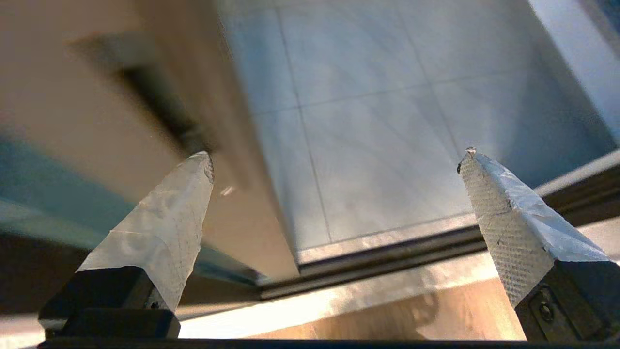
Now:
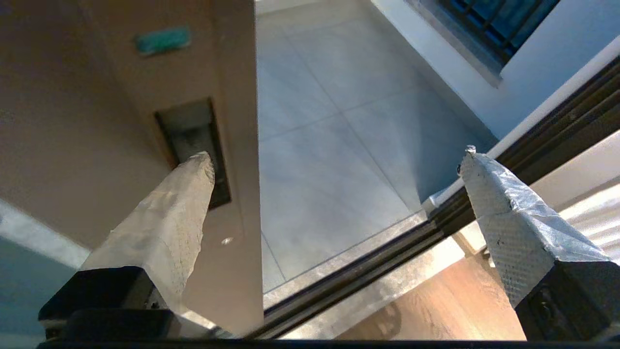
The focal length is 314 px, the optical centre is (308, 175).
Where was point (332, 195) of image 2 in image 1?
[398, 169]
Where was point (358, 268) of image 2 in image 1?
[406, 249]
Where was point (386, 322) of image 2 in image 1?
[421, 309]
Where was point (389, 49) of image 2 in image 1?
[507, 18]
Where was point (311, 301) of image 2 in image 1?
[350, 268]
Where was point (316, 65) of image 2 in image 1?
[415, 26]
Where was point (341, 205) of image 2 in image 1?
[405, 182]
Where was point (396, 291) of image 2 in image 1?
[440, 283]
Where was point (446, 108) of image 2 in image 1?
[560, 98]
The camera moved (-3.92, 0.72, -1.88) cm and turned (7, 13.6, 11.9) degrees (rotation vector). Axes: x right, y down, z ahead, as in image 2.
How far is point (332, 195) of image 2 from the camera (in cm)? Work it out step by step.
Same point in image 1: (398, 169)
Lens distortion: small
Without the rotation = (398, 169) rotated by (-7, -13.6, -11.9) degrees = (323, 197)
Parallax in x = 323 − 332 = -9 px, too small to triangulate
Depth ≈ 132.3 cm
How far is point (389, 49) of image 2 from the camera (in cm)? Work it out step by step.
Same point in image 1: (507, 18)
Lens distortion: small
Without the rotation = (507, 18) rotated by (-7, -13.6, -11.9) degrees = (381, 51)
Parallax in x = 381 − 389 = -8 px, too small to triangulate
Depth ≈ 181.2 cm
